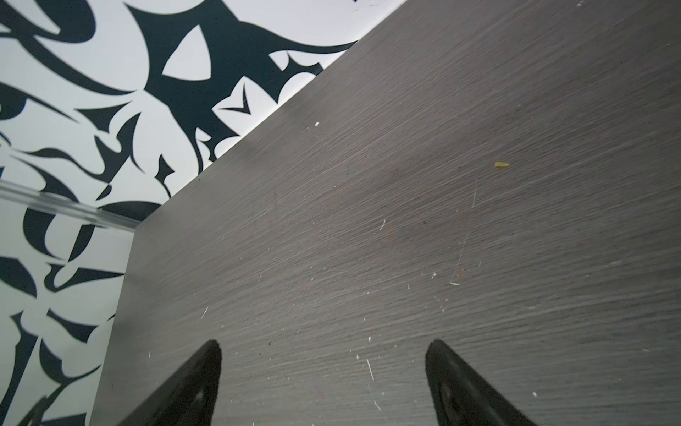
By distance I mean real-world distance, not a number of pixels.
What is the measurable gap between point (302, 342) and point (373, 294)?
10.4 cm

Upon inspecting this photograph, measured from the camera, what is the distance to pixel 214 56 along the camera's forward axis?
430 mm

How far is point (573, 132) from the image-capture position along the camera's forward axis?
19.6cm

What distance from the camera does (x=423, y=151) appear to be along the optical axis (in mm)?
270

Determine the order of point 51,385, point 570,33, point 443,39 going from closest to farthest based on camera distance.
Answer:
point 570,33
point 443,39
point 51,385

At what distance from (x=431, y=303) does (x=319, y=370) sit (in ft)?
0.45

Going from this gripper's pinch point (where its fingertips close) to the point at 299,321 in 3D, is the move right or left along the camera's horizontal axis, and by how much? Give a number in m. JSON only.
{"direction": "left", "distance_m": 0.030}

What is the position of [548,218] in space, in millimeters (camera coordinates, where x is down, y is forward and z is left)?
(2, 188, -177)

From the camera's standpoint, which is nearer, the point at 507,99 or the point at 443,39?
the point at 507,99

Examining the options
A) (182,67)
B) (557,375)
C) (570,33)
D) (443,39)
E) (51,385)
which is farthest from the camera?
(51,385)

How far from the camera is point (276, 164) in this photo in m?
0.43

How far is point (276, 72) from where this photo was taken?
1.520 feet

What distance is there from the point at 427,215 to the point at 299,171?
0.710ft

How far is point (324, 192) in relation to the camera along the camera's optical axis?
1.113 feet

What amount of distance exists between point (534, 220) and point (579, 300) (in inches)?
2.30

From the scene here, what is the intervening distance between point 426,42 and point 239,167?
1.280 ft

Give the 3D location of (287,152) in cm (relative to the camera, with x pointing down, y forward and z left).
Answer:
(-10.4, 42.2, 6.6)

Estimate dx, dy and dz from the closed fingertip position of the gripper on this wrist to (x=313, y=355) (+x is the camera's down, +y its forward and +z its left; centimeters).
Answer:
(9.7, 17.5, 1.2)

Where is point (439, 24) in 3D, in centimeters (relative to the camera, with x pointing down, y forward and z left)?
(-23.7, 31.6, -15.2)

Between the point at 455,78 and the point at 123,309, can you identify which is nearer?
the point at 455,78

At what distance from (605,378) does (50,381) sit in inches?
37.97

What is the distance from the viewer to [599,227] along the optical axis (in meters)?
0.17

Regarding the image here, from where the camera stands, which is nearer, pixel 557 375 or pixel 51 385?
pixel 557 375

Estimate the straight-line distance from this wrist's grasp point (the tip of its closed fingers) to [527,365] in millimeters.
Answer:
172

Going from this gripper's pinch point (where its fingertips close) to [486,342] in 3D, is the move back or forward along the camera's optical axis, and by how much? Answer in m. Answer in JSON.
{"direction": "forward", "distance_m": 0.092}

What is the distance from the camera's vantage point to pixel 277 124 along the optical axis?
1.549 ft

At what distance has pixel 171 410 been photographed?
0.210 feet
